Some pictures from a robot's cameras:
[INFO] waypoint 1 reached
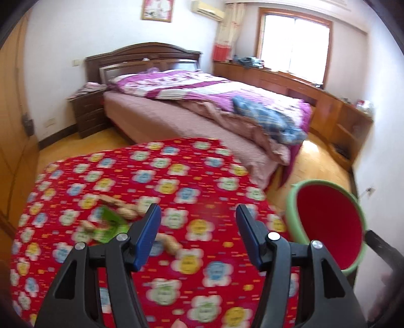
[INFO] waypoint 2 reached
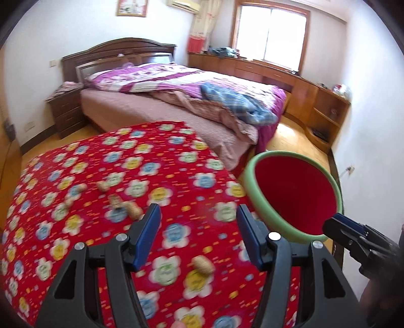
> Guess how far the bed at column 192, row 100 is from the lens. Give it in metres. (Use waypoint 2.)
0.74 m
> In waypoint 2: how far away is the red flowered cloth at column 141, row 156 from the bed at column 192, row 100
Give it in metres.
0.53 m
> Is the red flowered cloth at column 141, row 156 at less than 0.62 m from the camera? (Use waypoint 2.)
Yes
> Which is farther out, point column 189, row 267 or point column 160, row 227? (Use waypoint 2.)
Point column 160, row 227
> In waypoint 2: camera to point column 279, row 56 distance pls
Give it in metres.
2.19 m
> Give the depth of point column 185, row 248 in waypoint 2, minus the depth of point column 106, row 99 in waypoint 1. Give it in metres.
-1.18 m
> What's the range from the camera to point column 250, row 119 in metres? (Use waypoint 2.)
0.61 m
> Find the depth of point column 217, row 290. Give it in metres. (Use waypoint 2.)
0.14 m
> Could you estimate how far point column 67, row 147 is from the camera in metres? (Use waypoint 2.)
0.32 m
